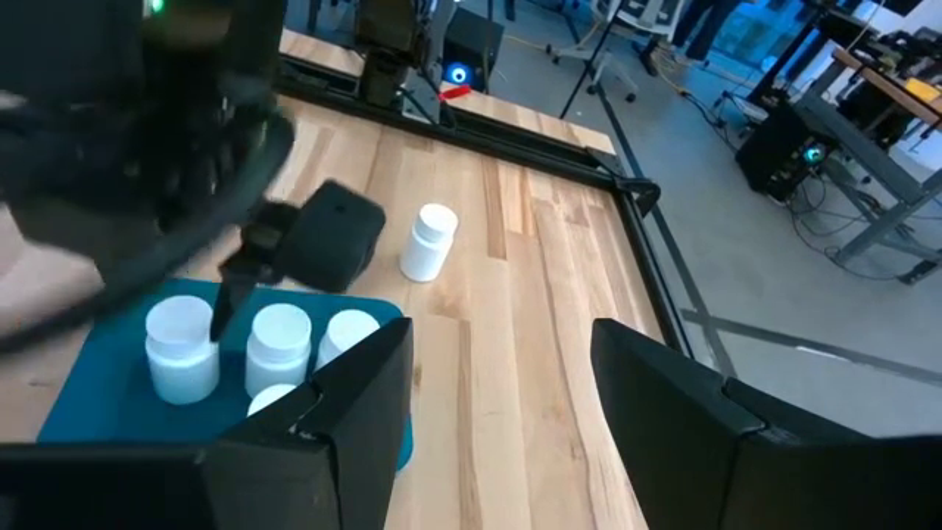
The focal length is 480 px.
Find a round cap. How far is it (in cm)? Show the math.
Position in the image: (436, 223)
Edges: (419, 217), (456, 231)
Size in pixels = sqrt((456 - 419)**2 + (231 - 217)**2) = 40 px
Actual size ~ 3.6 cm
Depth = focal length * actual size / size in pixels = 480 * 3.6 / 40 = 43.2 cm
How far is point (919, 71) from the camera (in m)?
2.889
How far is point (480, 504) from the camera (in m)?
0.343
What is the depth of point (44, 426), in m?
0.279
